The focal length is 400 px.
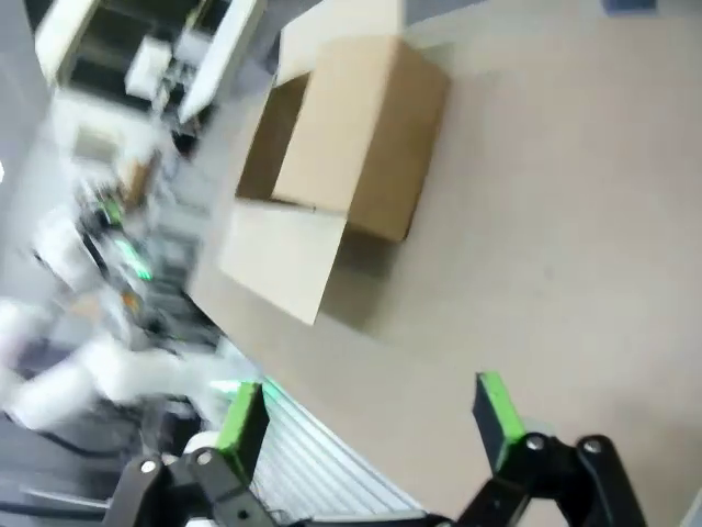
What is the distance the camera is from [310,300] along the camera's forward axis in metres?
0.452

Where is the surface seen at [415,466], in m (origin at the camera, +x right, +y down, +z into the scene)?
(0.072, 0.218, 0.409)

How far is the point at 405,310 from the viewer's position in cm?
46.9

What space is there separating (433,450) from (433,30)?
1.945ft

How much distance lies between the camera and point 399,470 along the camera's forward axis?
1.384 feet

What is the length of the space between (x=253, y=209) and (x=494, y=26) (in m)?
0.452

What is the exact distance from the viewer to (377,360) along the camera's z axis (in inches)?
19.07

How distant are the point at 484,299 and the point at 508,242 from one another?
0.065m

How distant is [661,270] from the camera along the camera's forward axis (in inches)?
10.54

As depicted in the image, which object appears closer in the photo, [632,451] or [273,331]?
[632,451]

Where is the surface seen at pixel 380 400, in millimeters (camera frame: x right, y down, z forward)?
(35, 155, 467)

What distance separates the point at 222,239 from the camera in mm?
902

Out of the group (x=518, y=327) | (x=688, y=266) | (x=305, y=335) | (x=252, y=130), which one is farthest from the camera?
(x=252, y=130)

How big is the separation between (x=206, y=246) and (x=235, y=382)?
1.160ft

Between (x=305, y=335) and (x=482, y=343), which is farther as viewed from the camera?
(x=305, y=335)

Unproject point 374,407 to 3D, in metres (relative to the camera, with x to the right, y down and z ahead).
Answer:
(0.028, 0.165, 0.470)

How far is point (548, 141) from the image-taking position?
0.370 meters

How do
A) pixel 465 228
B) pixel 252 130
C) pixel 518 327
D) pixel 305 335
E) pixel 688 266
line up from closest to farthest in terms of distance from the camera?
pixel 688 266 → pixel 518 327 → pixel 465 228 → pixel 305 335 → pixel 252 130

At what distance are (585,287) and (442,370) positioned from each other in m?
0.176

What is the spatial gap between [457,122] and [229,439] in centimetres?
46.8

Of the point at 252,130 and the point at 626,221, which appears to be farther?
the point at 252,130

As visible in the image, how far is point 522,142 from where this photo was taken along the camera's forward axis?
394 millimetres

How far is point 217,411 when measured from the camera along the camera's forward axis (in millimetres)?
921
